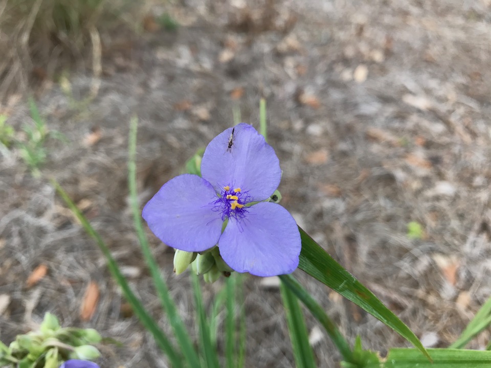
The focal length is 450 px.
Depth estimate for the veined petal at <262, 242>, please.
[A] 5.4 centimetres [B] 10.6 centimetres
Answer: [B]
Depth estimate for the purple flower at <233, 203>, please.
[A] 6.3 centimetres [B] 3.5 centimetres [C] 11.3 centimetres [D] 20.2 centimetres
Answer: [C]
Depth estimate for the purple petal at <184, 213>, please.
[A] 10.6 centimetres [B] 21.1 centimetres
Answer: [A]
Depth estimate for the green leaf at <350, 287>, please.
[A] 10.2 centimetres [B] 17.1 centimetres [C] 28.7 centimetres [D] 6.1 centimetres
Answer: [A]
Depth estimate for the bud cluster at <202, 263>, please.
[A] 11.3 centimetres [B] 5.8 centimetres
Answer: [A]
